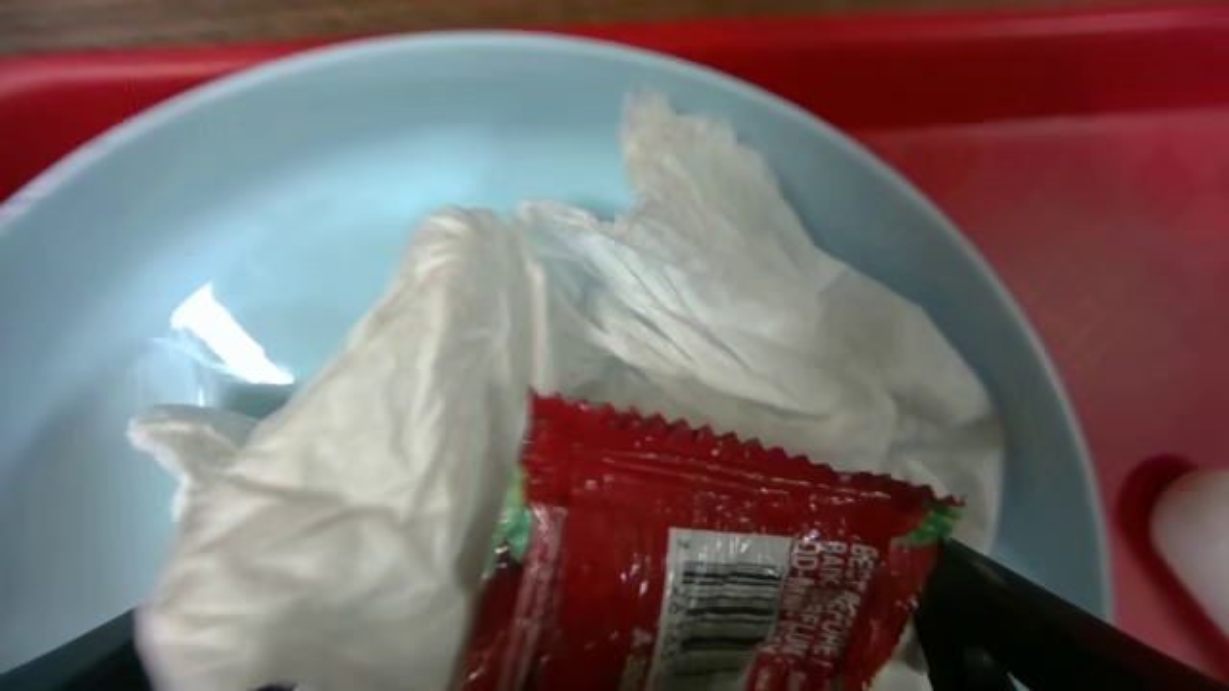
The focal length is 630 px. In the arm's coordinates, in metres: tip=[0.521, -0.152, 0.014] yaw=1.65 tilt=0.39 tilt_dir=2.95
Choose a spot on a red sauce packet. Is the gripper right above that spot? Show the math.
Red sauce packet: at (711, 565)
Going straight down, the gripper lands at: (611, 567)
Error right in the image: about 0.008 m
Error up in the image: about 0.012 m
Image right, in the arm's axes = (cos(yaw), sin(yaw)) = (cos(1.65), sin(1.65)) = (-0.079, 0.997)
Image up, in the arm's axes = (-sin(yaw), cos(yaw)) = (-0.997, -0.079)
Move = error right * image right + error up * image up = 0.008 * (-0.079, 0.997) + 0.012 * (-0.997, -0.079) = (-0.013, 0.007) m
New position = tip + move = (0.521, -0.152) + (-0.013, 0.007) = (0.508, -0.145) m
Distance to move = sqrt((-0.013)^2 + 0.007^2) = 0.015 m
Lined up (within 0.02 m)? 0.015 < 0.02, so yes
